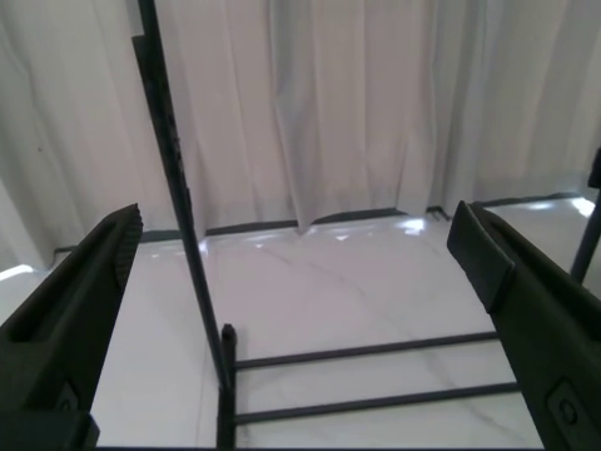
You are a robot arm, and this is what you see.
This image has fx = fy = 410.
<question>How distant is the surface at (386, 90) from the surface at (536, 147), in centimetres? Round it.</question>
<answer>57 centimetres</answer>
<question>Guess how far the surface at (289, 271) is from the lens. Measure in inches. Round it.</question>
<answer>Approximately 51 inches.</answer>
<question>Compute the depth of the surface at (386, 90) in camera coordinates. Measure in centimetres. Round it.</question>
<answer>Looks like 133 centimetres.</answer>
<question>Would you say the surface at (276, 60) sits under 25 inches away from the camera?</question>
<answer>Nope.</answer>
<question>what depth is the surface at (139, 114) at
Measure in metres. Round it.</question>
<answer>Around 1.21 metres.</answer>
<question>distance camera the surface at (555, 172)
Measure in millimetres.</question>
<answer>1515 millimetres, roughly.</answer>
